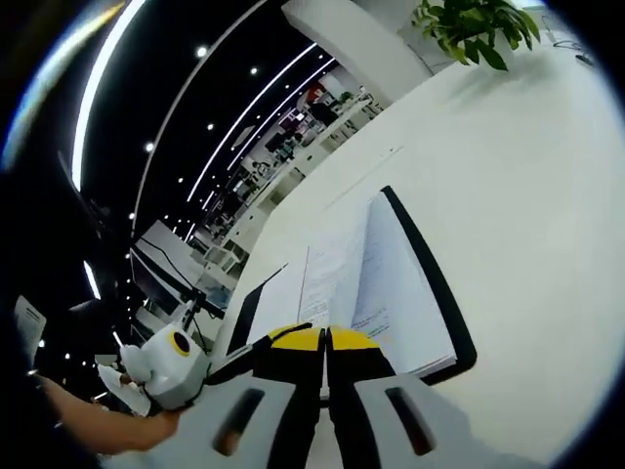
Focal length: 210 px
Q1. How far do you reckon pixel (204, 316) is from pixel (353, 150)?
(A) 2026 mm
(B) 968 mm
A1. (A)

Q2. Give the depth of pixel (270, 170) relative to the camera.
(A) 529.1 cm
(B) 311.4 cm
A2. (A)

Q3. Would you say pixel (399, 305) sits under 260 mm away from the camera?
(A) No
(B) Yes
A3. (B)

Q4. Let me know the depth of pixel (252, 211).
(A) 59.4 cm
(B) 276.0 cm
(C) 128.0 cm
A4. (B)

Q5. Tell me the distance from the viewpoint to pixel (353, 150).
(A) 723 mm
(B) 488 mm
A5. (A)

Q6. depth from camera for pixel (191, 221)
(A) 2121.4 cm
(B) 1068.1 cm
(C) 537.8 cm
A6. (C)

